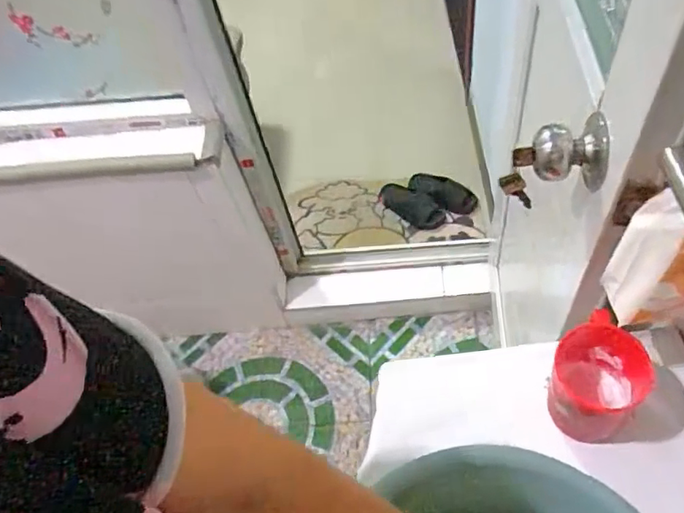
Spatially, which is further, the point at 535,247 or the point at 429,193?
the point at 429,193

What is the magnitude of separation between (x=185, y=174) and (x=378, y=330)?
652 millimetres

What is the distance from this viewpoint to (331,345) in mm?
1441

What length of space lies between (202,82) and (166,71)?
0.064 metres

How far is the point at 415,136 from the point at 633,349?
130.1cm

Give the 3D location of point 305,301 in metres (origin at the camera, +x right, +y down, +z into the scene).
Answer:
(-0.087, 0.119, 1.434)

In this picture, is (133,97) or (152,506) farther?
(133,97)

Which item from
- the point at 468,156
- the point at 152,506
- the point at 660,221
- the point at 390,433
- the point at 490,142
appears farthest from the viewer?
the point at 468,156

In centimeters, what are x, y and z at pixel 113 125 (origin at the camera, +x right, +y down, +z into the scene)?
(-41.7, -24.6, 105.8)

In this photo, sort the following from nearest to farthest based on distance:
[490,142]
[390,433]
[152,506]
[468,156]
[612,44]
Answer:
[152,506] → [390,433] → [612,44] → [490,142] → [468,156]

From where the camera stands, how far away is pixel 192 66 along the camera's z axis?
3.328ft

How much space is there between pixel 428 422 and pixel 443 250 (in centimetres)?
88.7

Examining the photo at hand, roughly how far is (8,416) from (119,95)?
99.0 centimetres

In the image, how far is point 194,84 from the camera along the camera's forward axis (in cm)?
104.7

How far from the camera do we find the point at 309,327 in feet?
4.821

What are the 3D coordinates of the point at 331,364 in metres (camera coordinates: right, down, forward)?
(-0.020, 0.286, 1.421)

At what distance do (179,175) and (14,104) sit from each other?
1.113 ft

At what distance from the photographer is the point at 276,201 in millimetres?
1304

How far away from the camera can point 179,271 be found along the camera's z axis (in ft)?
4.525

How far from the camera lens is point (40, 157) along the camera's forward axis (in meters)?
1.101

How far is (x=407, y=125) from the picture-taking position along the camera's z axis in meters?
1.622

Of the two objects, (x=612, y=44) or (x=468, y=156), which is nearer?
(x=612, y=44)

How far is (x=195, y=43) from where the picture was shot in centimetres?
97.1
